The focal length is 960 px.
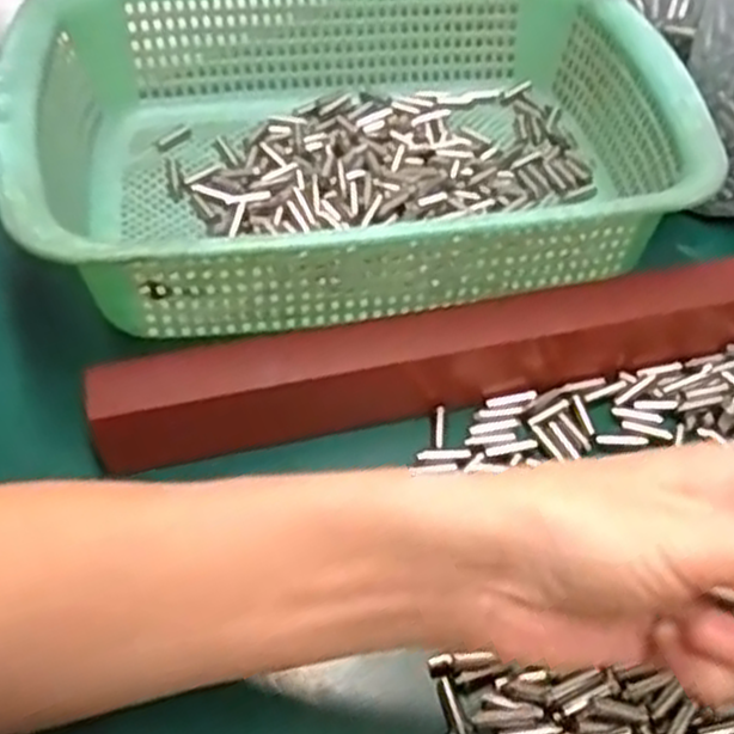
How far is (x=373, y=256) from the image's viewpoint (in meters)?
0.394

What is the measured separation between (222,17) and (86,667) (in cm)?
34.7

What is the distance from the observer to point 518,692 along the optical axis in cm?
31.8

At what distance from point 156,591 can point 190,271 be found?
143 mm

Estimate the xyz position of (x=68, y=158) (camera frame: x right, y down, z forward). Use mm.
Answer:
(-138, -98, 466)

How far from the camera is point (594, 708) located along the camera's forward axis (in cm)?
31.0

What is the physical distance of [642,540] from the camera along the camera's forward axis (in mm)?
225

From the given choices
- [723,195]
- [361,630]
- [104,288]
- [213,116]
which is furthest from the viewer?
[213,116]

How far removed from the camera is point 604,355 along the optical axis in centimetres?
41.7

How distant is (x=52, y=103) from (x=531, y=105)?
0.819 ft

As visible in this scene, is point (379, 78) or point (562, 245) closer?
point (562, 245)

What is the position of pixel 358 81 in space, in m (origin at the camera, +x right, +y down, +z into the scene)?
(-0.004, -0.162, 0.543)

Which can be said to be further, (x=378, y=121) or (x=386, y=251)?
(x=378, y=121)

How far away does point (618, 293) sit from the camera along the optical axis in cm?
39.7

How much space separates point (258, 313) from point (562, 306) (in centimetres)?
12.7

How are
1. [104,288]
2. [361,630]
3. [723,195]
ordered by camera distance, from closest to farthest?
[361,630], [104,288], [723,195]

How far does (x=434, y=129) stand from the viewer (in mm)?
517

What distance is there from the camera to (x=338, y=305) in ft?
1.342

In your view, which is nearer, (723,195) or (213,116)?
(723,195)

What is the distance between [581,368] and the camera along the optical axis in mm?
411

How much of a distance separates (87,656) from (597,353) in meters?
0.243

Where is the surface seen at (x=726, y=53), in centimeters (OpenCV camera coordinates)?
(16.9, -14.9, 43.2)

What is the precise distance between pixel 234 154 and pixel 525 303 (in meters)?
0.189
